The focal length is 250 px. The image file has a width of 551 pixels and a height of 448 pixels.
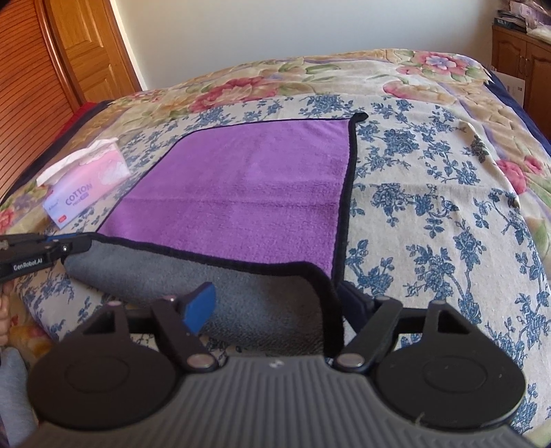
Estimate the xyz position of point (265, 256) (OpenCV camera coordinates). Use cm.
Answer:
(-0.8, 2.2, 18.0)

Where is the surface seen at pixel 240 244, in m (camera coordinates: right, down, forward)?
(-0.027, 0.014, 0.193)

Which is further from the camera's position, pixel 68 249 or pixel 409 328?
pixel 68 249

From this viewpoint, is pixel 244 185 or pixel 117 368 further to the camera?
pixel 244 185

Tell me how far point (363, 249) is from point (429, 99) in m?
0.401

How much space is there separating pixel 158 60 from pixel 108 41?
1.382 ft

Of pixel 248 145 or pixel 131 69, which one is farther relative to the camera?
pixel 131 69

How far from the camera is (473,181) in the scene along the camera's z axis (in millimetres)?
198

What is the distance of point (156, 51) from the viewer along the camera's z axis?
130.9 centimetres

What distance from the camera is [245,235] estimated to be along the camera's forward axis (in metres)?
0.198

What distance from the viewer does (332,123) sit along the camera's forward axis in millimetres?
311

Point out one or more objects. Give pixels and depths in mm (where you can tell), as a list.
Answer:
- wooden door [86,51]
- bedspread [447,207]: 180 mm

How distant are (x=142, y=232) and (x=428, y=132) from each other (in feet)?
1.173

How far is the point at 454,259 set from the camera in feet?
0.489

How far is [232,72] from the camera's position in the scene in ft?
2.311

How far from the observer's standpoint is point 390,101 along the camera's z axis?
1.125 ft

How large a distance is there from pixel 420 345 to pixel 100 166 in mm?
389

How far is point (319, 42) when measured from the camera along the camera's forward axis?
3.772 ft
